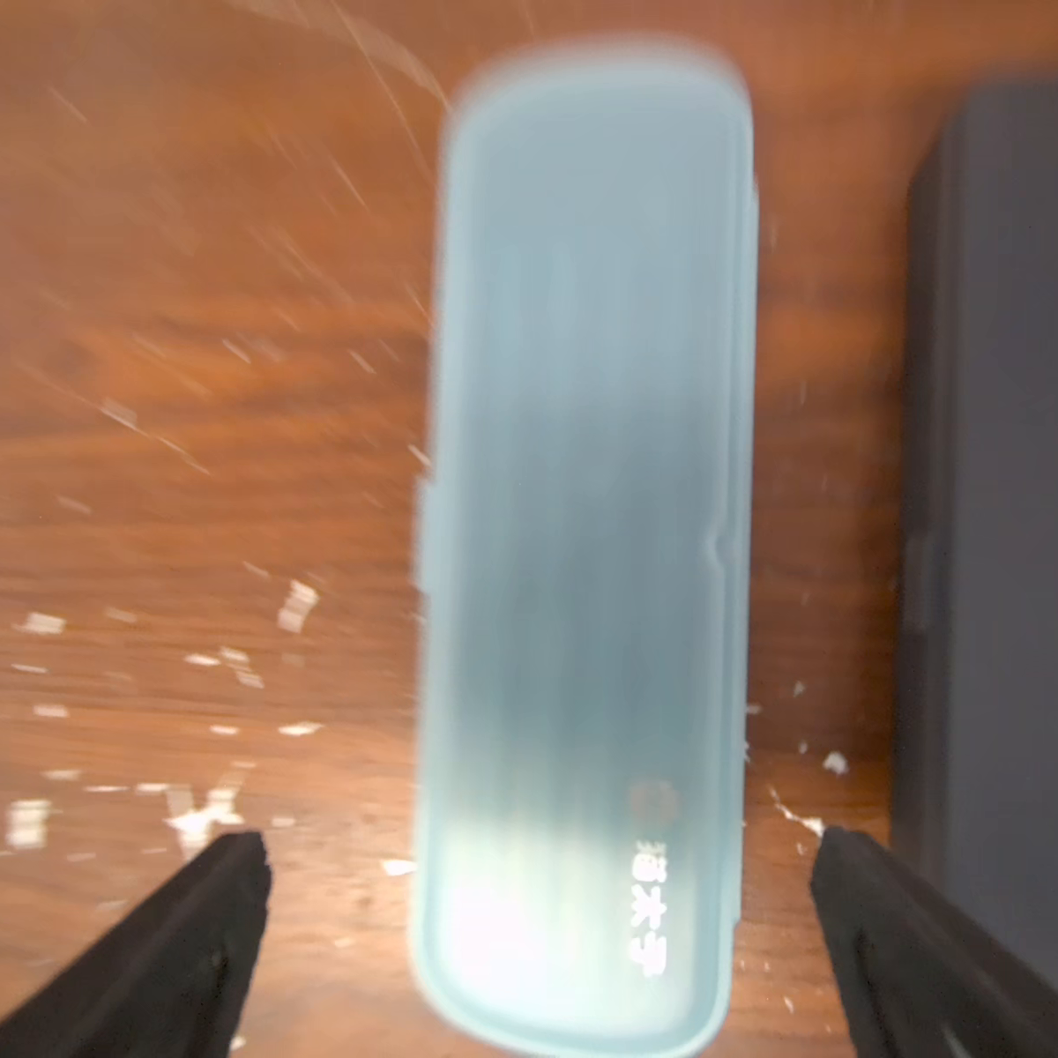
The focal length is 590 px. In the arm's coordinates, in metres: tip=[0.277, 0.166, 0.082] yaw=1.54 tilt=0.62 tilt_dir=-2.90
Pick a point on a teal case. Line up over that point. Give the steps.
Teal case: at (581, 575)
Spot straight below the gripper: (552, 785)
Error right in the image ≈ 0.008 m
Error up in the image ≈ 0.046 m
Image right, in the arm's axes = (cos(yaw), sin(yaw)) = (cos(1.54), sin(1.54)) = (0.031, 1.000)
Image up, in the arm's axes = (-sin(yaw), cos(yaw)) = (-1.000, 0.031)
Move = error right × image right + error up × image up = 0.008 × (0.031, 1.000) + 0.046 × (-1.000, 0.031) = (-0.046, 0.009) m
Goal = tip + move = (0.277, 0.166) + (-0.046, 0.009) = (0.231, 0.175) m
Length of the move = √((-0.046)² + 0.009²) = 0.047 m
Already lined up (within 0.02 m)? 0.047 ≥ 0.02, so no
